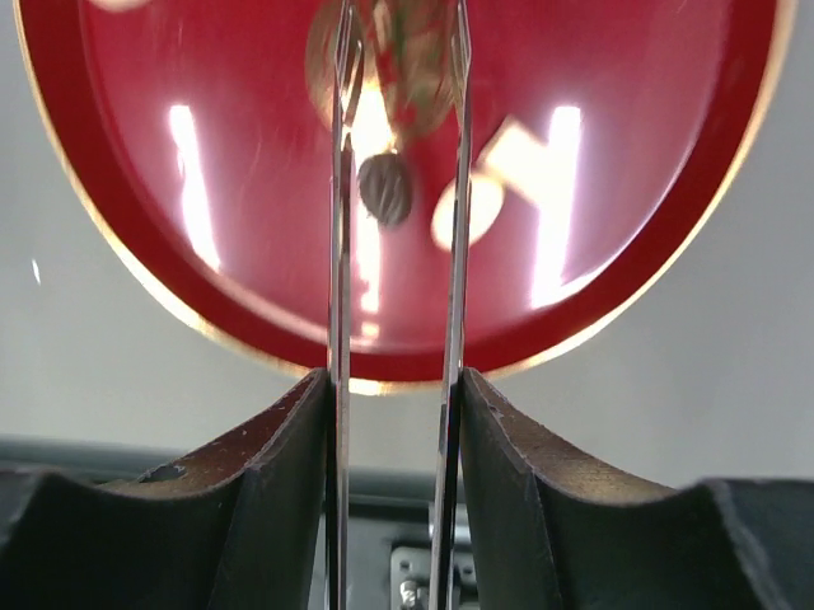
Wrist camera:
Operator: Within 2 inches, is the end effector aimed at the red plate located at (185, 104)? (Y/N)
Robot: N
